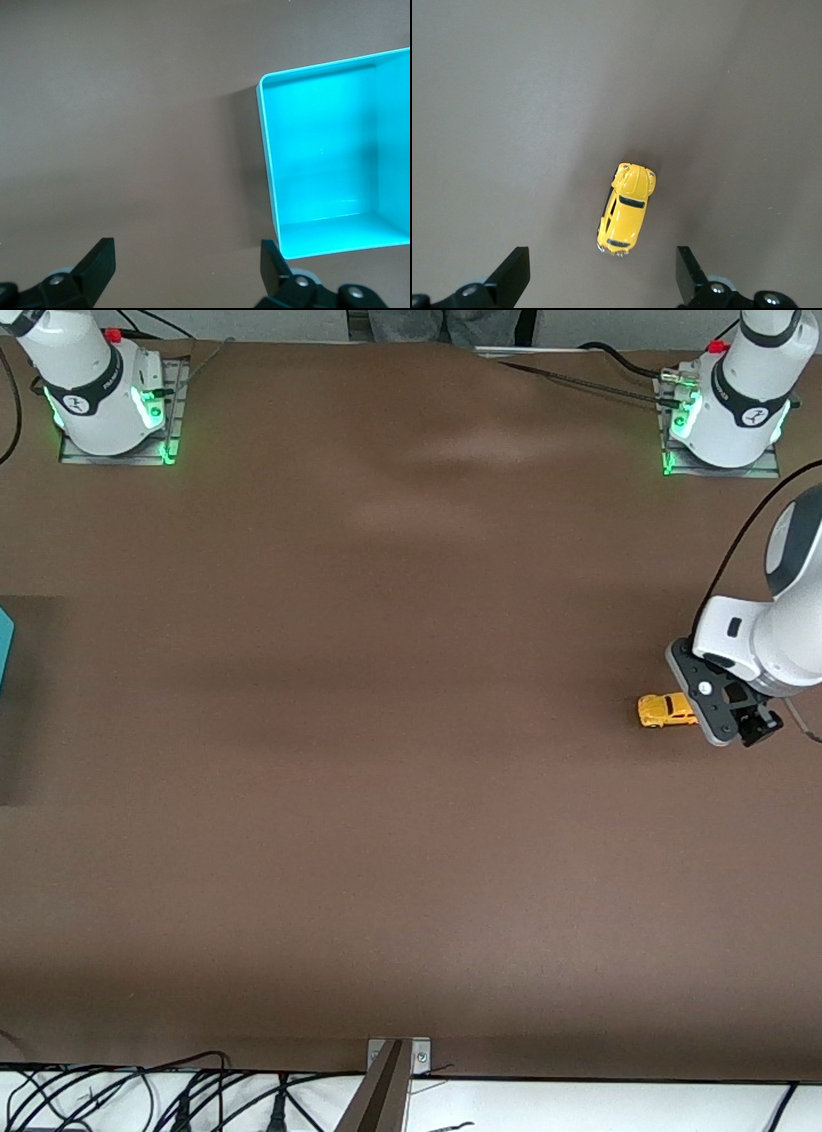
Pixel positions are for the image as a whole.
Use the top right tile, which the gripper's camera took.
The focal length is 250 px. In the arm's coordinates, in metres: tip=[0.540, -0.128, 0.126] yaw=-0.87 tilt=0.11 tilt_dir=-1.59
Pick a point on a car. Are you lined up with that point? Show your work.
Car: at (626, 209)
Spot straight below the gripper: (601, 190)
Gap right in the picture: about 0.027 m
Gap up in the picture: about -0.013 m
Picture right, in the arm's axes = (cos(yaw), sin(yaw)) = (cos(-0.87), sin(-0.87)) = (0.645, -0.764)
Picture up, in the arm's axes = (-sin(yaw), cos(yaw)) = (0.764, 0.645)
Move = gap right * picture right + gap up * picture up = 0.027 * (0.645, -0.764) + (-0.013) * (0.764, 0.645) = (0.007, -0.029) m
Target = tip + move = (0.540, -0.128) + (0.007, -0.029) = (0.547, -0.157) m
Length of the move = sqrt(0.007^2 + (-0.029)^2) = 0.030 m
Lined up (within 0.02 m)? 0.030 >= 0.02, so no
